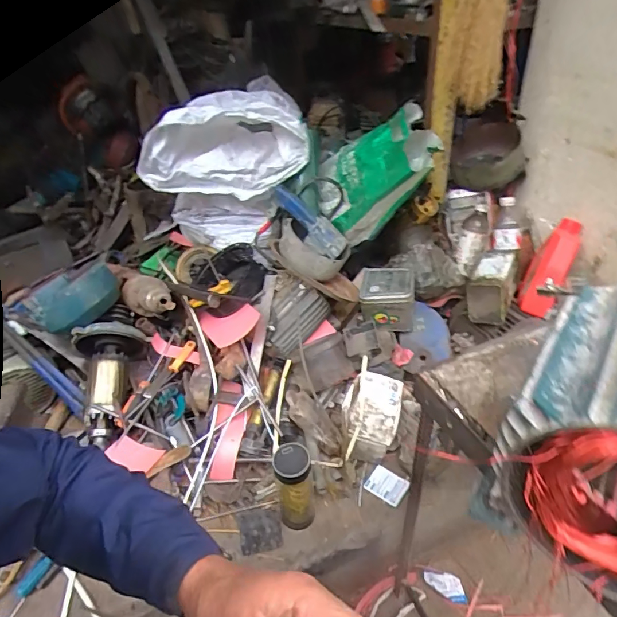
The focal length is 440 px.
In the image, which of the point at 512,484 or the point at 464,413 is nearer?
the point at 512,484

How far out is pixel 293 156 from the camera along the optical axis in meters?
1.07

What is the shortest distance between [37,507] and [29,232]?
2.17m

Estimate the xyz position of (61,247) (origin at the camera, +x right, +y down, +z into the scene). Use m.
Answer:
(-1.154, -0.285, 2.065)

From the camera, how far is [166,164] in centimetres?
105.0

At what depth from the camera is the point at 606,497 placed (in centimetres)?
34.1

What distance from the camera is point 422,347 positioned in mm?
1085

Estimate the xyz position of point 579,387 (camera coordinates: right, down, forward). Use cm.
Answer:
(18.4, 5.3, 29.9)

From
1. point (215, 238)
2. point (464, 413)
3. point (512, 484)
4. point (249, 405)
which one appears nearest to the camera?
point (512, 484)

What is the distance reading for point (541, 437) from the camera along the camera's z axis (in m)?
0.29

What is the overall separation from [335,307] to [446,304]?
0.934ft

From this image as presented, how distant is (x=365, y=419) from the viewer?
0.91 meters

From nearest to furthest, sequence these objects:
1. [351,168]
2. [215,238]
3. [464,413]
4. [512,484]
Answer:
[512,484] < [464,413] < [351,168] < [215,238]

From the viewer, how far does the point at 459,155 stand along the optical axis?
1161 mm

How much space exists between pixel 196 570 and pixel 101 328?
2.694 feet

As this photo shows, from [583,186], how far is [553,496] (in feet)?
3.06

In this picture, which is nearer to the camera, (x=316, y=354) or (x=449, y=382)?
(x=449, y=382)

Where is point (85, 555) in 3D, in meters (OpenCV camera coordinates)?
(-0.194, 0.215, 0.385)

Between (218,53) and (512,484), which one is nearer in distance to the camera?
(512,484)

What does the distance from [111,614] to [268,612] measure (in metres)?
0.66

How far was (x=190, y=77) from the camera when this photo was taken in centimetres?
190.1

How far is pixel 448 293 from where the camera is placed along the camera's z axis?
110.0cm

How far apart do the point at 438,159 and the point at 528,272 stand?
14.35 inches
